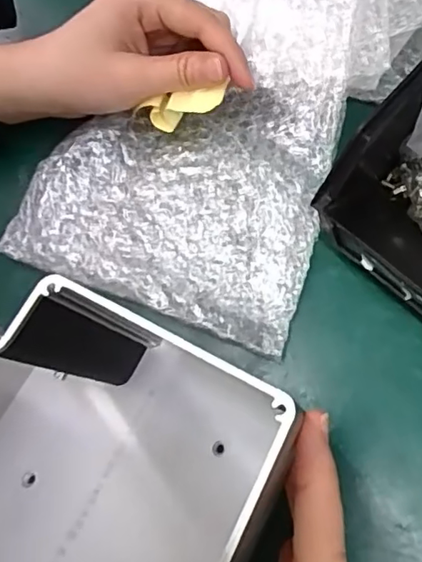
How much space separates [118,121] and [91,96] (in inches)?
1.00

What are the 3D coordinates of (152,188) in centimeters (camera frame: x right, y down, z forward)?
(-2.9, -5.1, 29.5)

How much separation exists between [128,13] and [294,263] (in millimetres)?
147

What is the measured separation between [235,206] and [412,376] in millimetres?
119

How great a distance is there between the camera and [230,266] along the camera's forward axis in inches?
10.89

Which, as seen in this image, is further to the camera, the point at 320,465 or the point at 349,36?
the point at 349,36

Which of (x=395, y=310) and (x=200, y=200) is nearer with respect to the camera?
(x=395, y=310)

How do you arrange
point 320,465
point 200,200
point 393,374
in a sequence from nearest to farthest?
point 320,465 → point 393,374 → point 200,200

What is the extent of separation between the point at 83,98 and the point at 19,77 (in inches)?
1.30

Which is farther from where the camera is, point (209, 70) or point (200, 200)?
point (200, 200)

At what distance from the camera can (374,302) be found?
26.0cm

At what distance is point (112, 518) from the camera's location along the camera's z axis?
0.26 meters

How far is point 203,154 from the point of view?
11.65 inches

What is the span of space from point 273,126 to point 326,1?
76mm

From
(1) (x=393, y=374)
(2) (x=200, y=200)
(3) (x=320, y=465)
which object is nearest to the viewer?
(3) (x=320, y=465)

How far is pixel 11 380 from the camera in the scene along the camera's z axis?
0.935 ft

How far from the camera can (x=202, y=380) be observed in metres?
0.26

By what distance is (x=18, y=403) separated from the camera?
0.28 metres

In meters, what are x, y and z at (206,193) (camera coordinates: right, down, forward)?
(-0.001, -0.048, 0.289)

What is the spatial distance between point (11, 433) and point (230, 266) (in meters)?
0.12

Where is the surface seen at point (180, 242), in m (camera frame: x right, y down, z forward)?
(-0.013, -0.022, 0.284)

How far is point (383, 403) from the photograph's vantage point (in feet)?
0.81

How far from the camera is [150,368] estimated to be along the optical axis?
272mm
